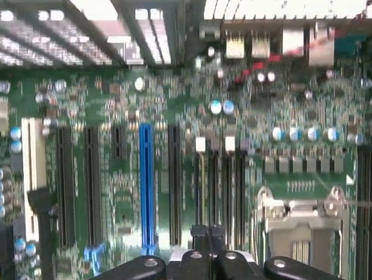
i need the depth for the spot at pixel x=237, y=155
[centimetres] Answer: I'd estimate 20.3cm.
I'd like the distance from the camera to the motherboard @ x=175, y=109. [centimetres] Answer: That's 20.6cm.
Work out how far the spot at pixel x=226, y=27 is from the camera's viewpoint. [centimetres] Answer: Roughly 17.5cm.
What depth would a depth sensor at the camera report for the spot at pixel x=1, y=170 in centimetres? Answer: Depth: 19.9cm.
Compute the depth of the spot at pixel x=171, y=158 in camera coordinates. [centimetres] Answer: Depth: 20.3cm.
